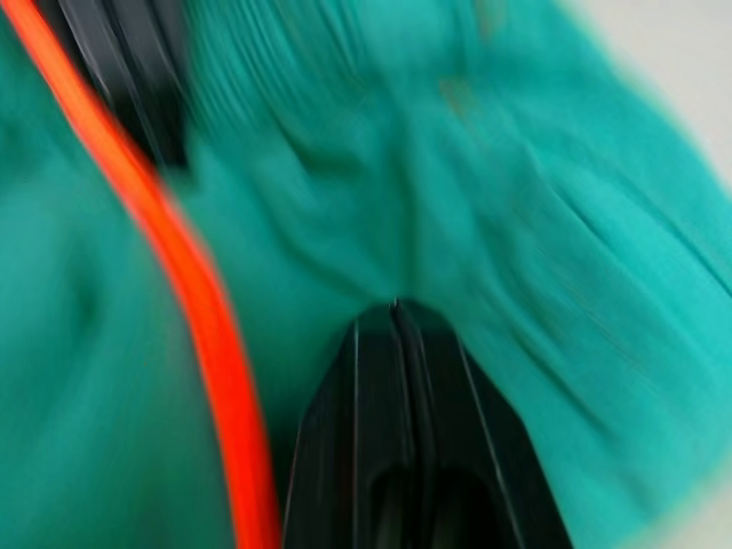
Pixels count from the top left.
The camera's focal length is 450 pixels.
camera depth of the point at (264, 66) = 9.5 cm
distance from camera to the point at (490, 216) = 9.4 cm
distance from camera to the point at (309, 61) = 9.6 cm
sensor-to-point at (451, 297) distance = 9.2 cm
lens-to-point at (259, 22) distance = 9.4 cm
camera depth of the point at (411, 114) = 9.7 cm
